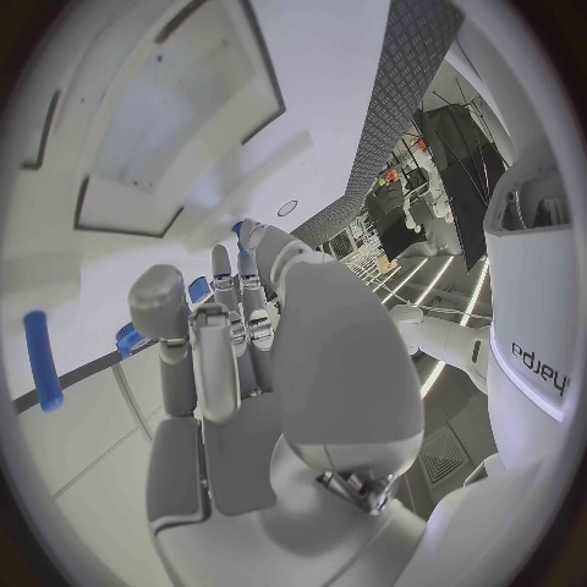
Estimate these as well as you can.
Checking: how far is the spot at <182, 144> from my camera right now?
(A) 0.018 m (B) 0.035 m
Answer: (B) 0.035 m
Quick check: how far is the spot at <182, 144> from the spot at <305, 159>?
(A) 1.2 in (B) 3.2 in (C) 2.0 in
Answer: (B) 3.2 in
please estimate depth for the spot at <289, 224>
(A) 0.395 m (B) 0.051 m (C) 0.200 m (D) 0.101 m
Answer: (C) 0.200 m
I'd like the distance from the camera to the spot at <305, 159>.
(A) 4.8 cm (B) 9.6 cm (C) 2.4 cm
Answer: (B) 9.6 cm
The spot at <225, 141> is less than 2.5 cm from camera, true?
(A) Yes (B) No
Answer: (B) No
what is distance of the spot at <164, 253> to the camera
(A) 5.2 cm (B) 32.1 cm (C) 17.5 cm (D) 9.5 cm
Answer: (D) 9.5 cm
